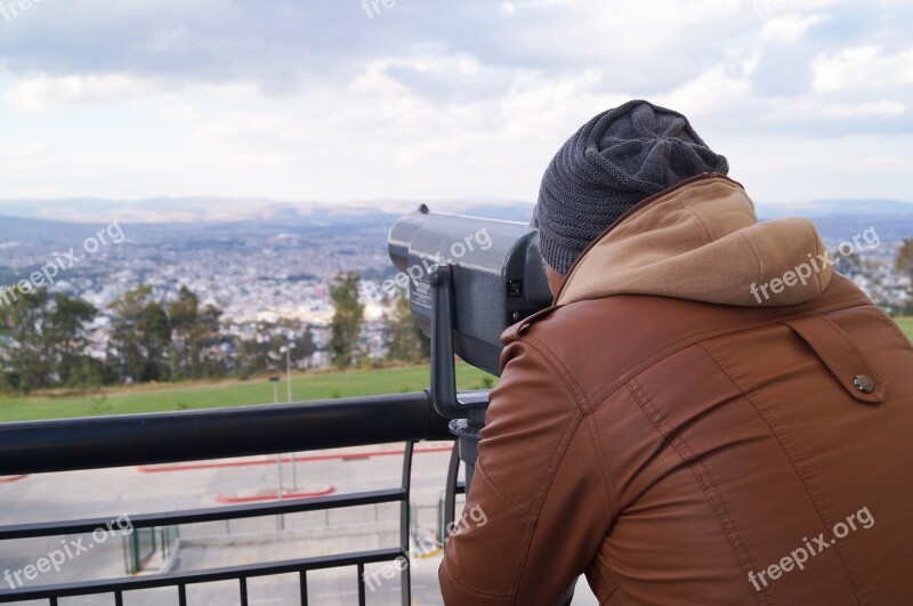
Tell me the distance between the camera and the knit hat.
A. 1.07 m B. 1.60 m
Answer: B
